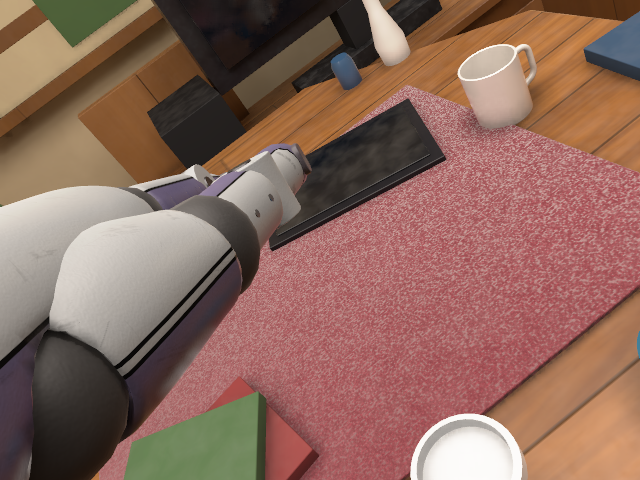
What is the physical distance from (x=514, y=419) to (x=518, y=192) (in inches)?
14.24

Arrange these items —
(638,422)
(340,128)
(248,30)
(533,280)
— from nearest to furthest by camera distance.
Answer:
1. (638,422)
2. (533,280)
3. (340,128)
4. (248,30)

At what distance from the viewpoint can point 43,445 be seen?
0.236 feet

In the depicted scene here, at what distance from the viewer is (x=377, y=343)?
2.550 feet

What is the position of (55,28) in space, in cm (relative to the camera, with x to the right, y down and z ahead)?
(-97.3, -77.8, 207.9)

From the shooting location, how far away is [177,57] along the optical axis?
1998 millimetres

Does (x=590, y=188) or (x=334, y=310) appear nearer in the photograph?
(x=590, y=188)

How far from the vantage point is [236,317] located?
977mm

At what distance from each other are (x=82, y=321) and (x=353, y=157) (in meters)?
1.066

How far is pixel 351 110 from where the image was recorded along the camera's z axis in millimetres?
1324

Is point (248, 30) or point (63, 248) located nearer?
point (63, 248)

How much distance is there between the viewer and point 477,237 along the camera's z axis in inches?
32.37

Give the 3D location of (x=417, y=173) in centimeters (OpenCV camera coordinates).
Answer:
(17.3, -11.8, 100.0)

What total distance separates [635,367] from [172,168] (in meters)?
1.852

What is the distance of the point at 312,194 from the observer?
1.107 m

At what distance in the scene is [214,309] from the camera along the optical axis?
0.104 m

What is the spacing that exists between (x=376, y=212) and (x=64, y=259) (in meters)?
0.910

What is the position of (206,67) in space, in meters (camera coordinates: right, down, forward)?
(-0.355, -0.540, 1.769)

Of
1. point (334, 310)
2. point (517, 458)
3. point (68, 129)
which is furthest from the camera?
point (68, 129)

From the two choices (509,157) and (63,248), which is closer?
(63,248)

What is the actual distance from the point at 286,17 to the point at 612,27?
1.034 m

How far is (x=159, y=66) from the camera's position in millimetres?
1988

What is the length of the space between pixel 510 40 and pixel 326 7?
0.826 metres
